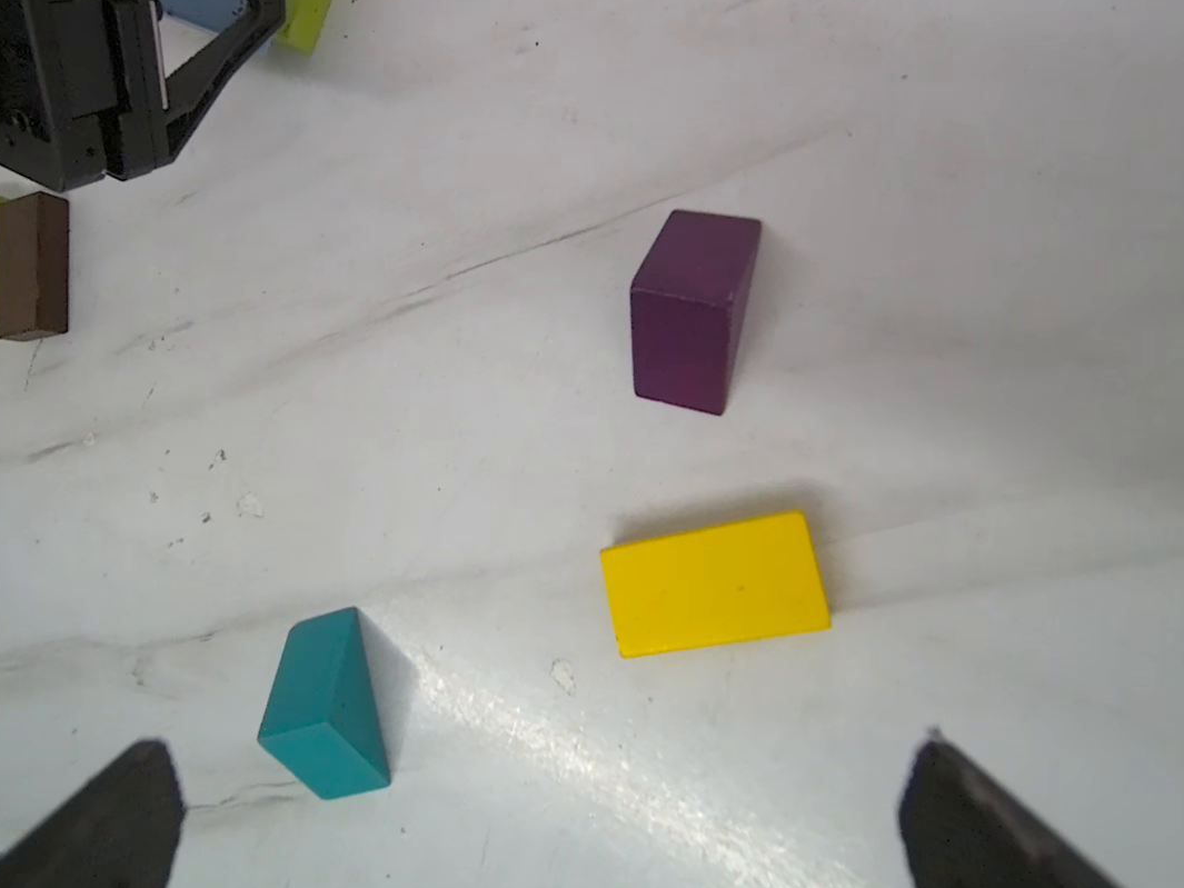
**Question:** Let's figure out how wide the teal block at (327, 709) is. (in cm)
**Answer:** 3.7 cm

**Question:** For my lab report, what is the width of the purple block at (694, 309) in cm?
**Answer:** 3.2 cm

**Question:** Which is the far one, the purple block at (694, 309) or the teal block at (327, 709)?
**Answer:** The teal block

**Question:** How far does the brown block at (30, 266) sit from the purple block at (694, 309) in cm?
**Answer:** 29.8 cm

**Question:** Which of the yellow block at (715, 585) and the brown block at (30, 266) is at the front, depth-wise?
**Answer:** The yellow block

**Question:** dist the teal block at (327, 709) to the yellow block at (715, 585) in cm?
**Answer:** 13.1 cm

